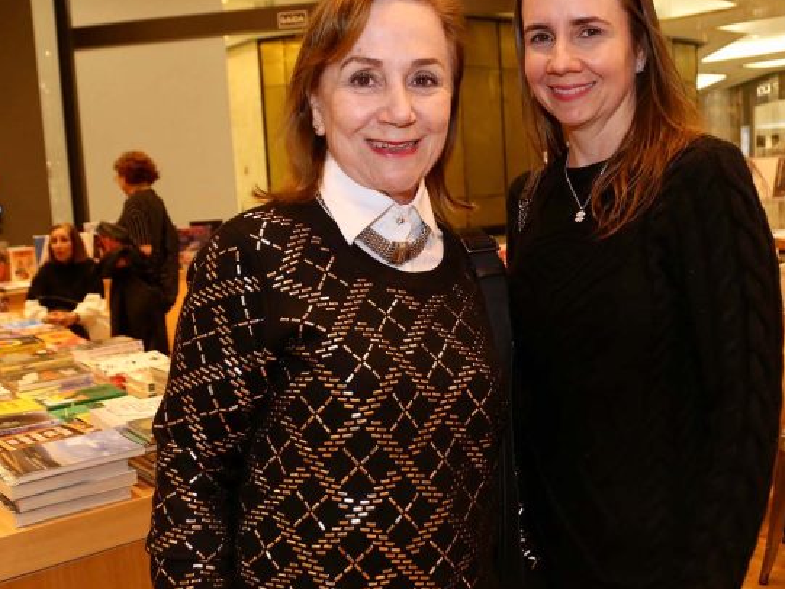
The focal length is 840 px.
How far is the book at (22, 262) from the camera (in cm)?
591.4
